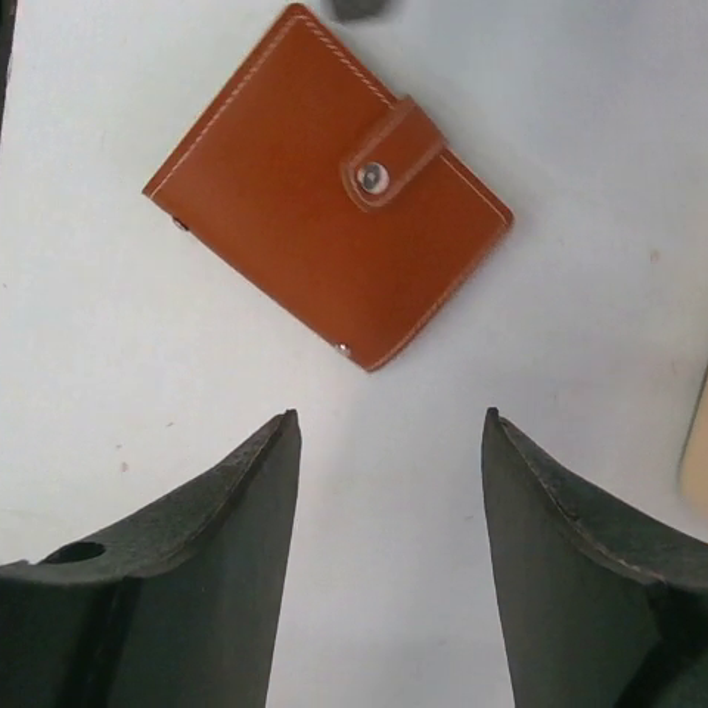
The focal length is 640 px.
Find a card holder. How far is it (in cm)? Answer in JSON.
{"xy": [314, 180], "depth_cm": 20.7}
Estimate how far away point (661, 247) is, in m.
0.273
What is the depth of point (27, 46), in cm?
19.0
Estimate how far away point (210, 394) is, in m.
0.244
